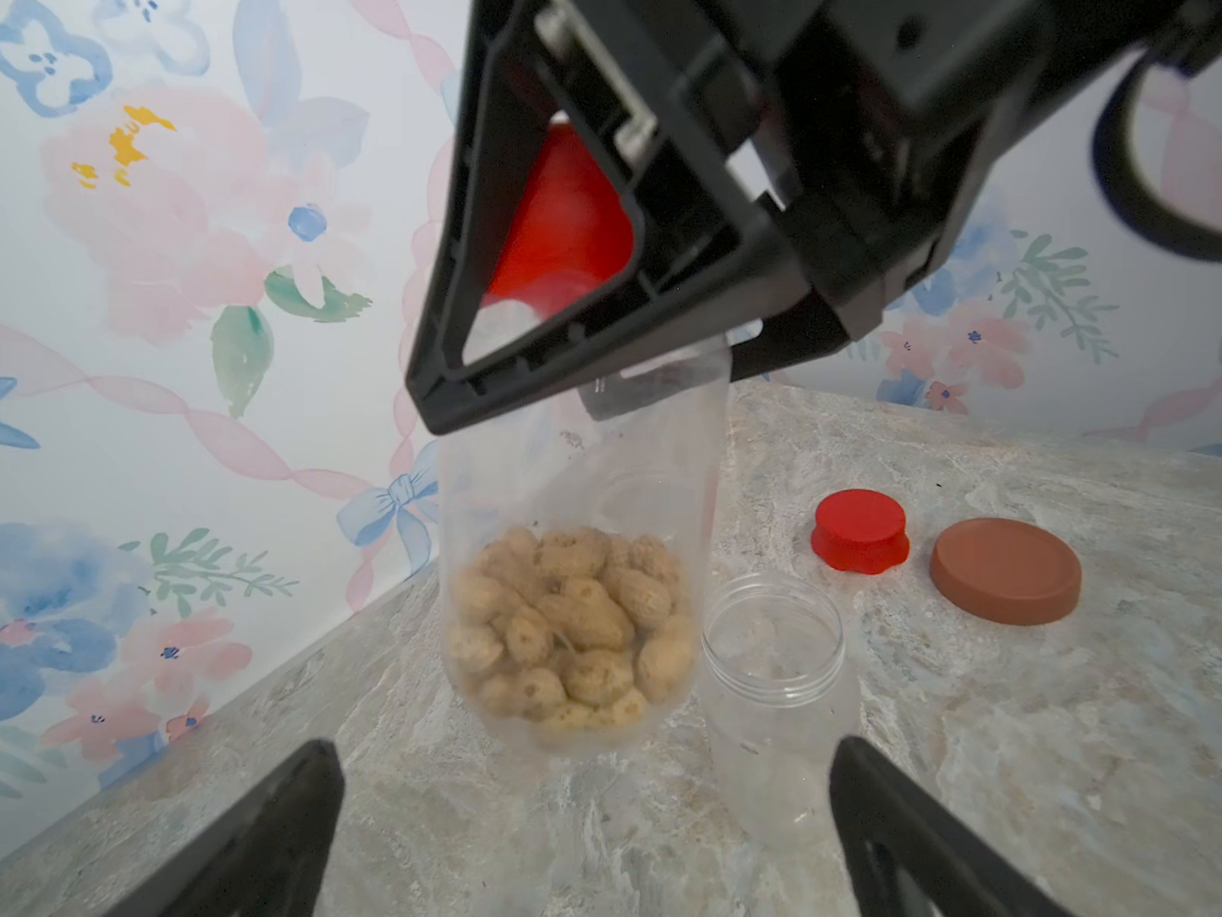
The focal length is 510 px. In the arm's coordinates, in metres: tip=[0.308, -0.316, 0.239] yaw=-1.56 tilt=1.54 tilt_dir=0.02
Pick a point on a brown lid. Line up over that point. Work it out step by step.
Brown lid: pixel (1007, 571)
Going straight down, the gripper lands: below the picture
Offset right in the picture ~ 0.238 m
Offset up in the picture ~ 0.211 m
Picture right, in the arm's axes = (cos(yaw), sin(yaw)) = (cos(-1.56), sin(-1.56)) = (0.011, -1.000)
Picture up, in the arm's axes = (-sin(yaw), cos(yaw)) = (1.000, 0.011)
Move = offset right * picture right + offset up * picture up = 0.238 * (0.011, -1.000) + 0.211 * (1.000, 0.011) = (0.214, -0.236) m
Goal = tip + move = (0.308, -0.316) + (0.214, -0.236) = (0.522, -0.552) m
Length of the move = sqrt(0.214**2 + (-0.236)**2) = 0.319 m
Already lined up (within 0.02 m)? 0.319 >= 0.02, so no
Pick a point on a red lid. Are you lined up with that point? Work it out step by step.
Red lid: pixel (859, 539)
Going straight down, the gripper lands: below the picture
Offset right in the picture ~ 0.163 m
Offset up in the picture ~ 0.257 m
Picture right, in the arm's axes = (cos(yaw), sin(yaw)) = (cos(-1.56), sin(-1.56)) = (0.011, -1.000)
Picture up, in the arm's axes = (-sin(yaw), cos(yaw)) = (1.000, 0.011)
Move = offset right * picture right + offset up * picture up = 0.163 * (0.011, -1.000) + 0.257 * (1.000, 0.011) = (0.259, -0.160) m
Goal = tip + move = (0.308, -0.316) + (0.259, -0.160) = (0.567, -0.476) m
Length of the move = sqrt(0.259**2 + (-0.160)**2) = 0.304 m
Lined up (within 0.02 m)? 0.304 >= 0.02, so no
